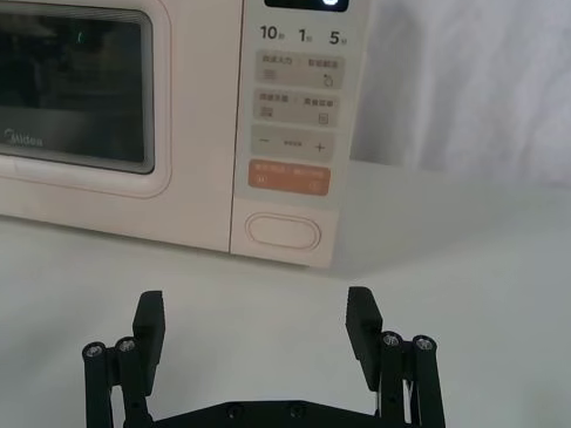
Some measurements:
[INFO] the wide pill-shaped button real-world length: 6 cm.
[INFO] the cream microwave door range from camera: 36 cm.
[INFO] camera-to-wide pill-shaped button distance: 35 cm.
